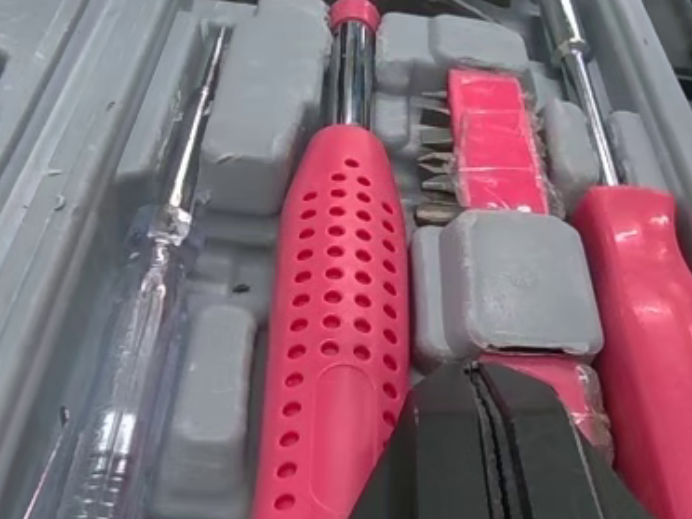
Query: Judge whether the spot at (356,345) lies more than 18 cm away from the camera. Return JSON.
Result: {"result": false}
Query: Give the depth of the spot at (512,64) relative to the camera. (Unit: centimeters) Return JSON.
Result: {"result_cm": 17}
Query: What's the depth of the spot at (659,443) in this frame in centimeters? Return JSON.
Result: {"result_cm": 9}
Query: Which object has the greater depth, the spot at (532,294) or the spot at (665,175)? Return JSON.
Result: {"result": "spot at (665,175)"}
Query: Along the viewing direction, how far away is the spot at (691,149) in centimeters? Return JSON.
Result: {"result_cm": 14}
Query: If you stretched a string from the spot at (203,352) straight to the spot at (532,294), how long would it be in centimeters? Return JSON.
Result: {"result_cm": 5}
Query: what depth is the spot at (203,352) at
(Unit: centimeters) Return JSON.
Result: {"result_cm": 11}
Query: How far would I have to move to get from the spot at (356,345) to the spot at (665,175) in a straight line in centimeters? Return JSON.
Result: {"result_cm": 8}
